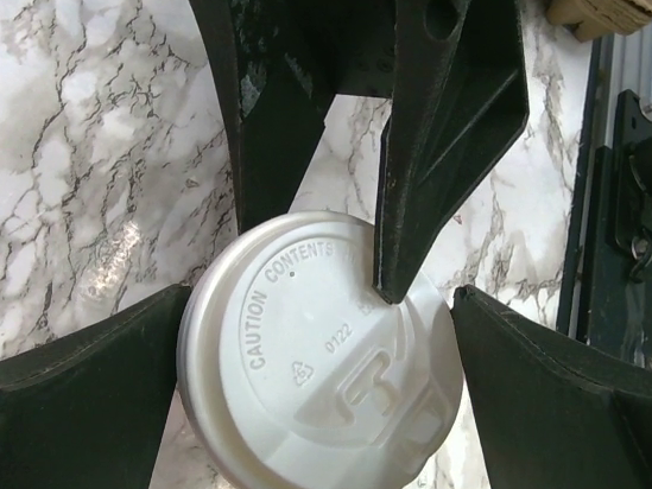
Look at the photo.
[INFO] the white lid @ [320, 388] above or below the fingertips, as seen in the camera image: below
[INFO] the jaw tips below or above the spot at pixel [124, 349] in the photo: above
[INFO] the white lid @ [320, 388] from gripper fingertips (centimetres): 3.1
